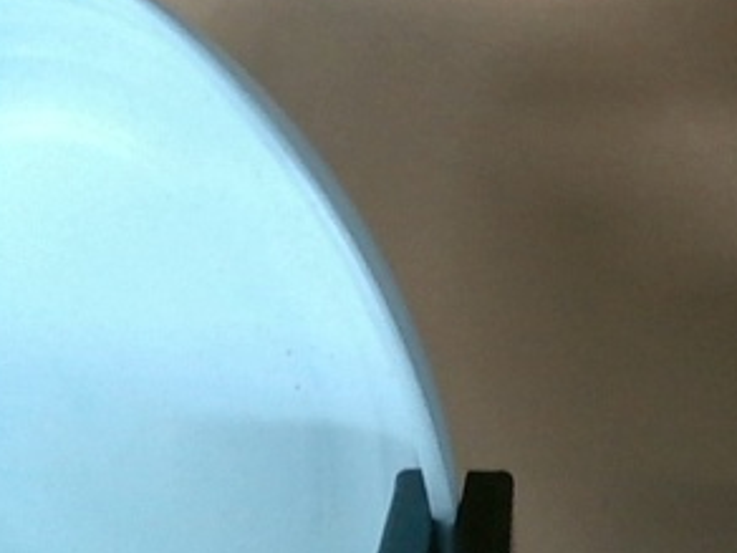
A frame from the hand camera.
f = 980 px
Straight-line distance, the blue plate seen at (31, 339) to the surface at (410, 362)?
Around 106 millimeters
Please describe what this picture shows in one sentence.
A close-up shows part of a round, pale bluish-white dish against a blurry brown background, with two dark gripper fingertips on either side of its rim.
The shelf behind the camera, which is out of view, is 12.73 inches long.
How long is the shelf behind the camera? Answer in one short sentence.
The shelf is 12.73 inches long.
Work out how far the surface at (379, 8) is from the camera's viewpoint.
Around 281 millimeters
I want to know how far the blue plate seen at (31, 339) is from the camera.
Around 220 millimeters
which of the surface at (488, 342) and the surface at (548, 61) does the camera see from farther away
The surface at (488, 342)
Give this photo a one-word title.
Rim
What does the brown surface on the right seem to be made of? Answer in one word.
Wood
